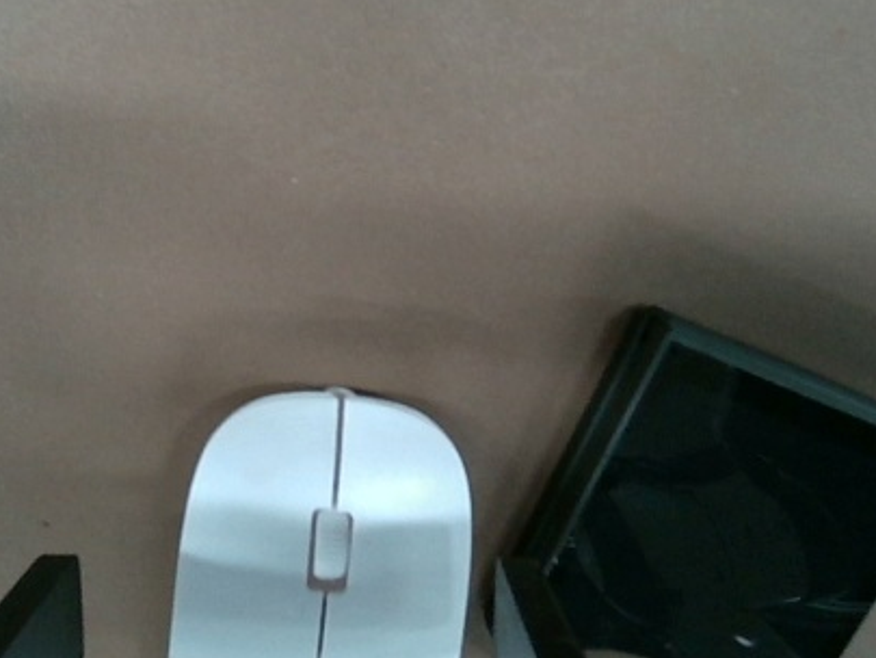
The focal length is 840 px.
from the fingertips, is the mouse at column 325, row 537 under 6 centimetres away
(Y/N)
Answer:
Y.
